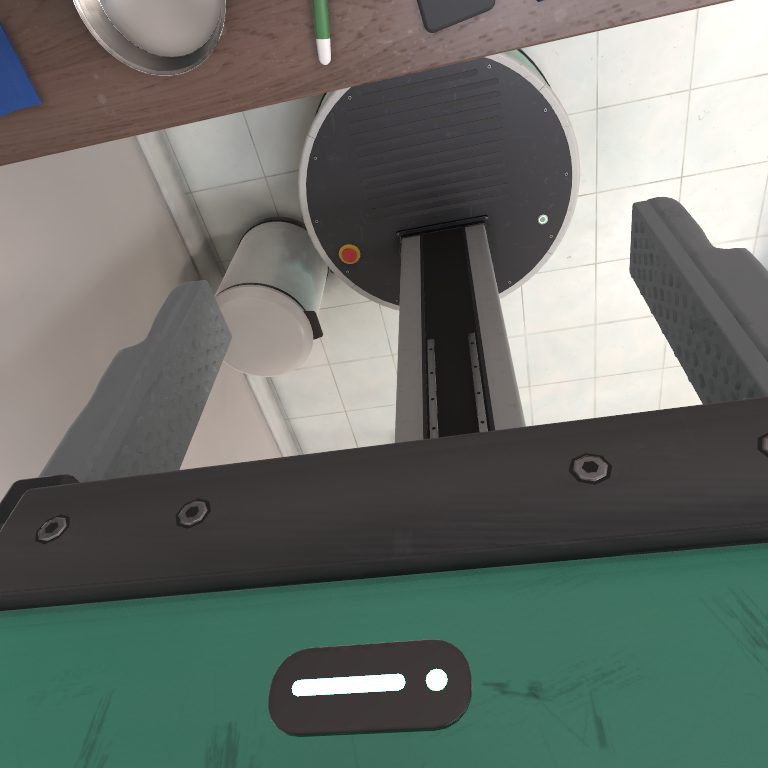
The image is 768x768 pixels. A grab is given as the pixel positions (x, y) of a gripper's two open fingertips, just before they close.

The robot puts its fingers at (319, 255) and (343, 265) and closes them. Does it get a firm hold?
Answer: No

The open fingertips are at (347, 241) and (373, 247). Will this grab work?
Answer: No

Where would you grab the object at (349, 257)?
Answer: [[337, 251], [362, 256]]

